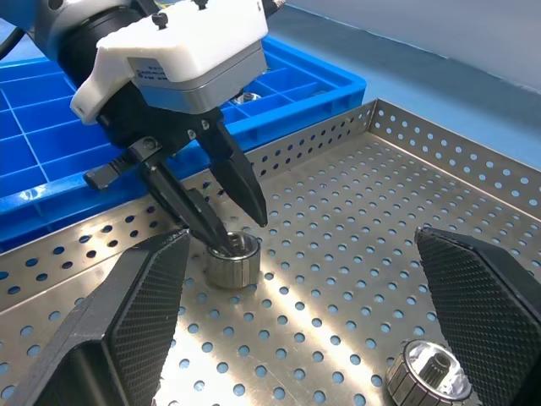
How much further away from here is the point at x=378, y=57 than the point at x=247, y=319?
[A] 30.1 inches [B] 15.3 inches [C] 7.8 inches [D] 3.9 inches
B
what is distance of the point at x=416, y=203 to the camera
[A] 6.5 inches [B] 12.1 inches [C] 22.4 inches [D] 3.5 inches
B
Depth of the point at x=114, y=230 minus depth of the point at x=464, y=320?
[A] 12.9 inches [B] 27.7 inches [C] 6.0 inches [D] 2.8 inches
C
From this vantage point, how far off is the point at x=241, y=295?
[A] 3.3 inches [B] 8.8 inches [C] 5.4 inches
B
